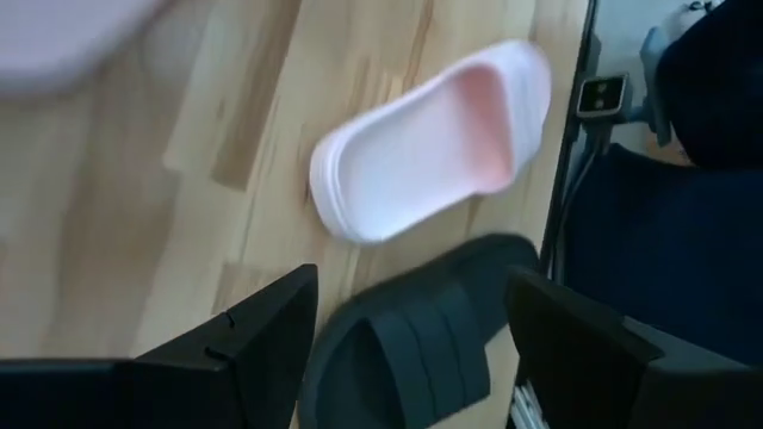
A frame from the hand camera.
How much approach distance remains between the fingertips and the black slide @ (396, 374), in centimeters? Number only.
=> 9.2
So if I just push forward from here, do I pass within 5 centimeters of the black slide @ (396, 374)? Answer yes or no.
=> No
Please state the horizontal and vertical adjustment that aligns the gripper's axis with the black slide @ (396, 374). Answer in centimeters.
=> 0.3 left, 11.5 down
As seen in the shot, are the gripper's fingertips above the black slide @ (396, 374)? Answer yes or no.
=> Yes
